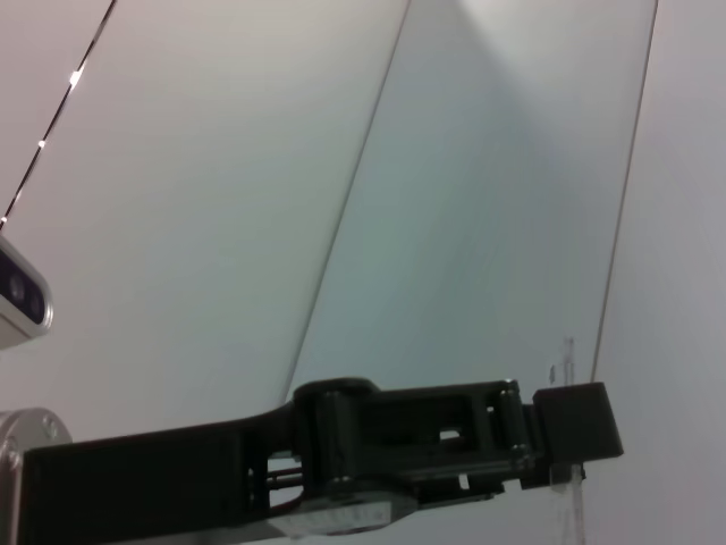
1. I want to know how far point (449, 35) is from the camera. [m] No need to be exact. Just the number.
0.97
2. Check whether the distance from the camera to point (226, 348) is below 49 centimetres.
no
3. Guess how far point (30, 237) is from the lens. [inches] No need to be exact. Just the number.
28
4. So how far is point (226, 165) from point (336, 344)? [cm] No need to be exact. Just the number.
27
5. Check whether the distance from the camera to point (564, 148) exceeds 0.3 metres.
yes
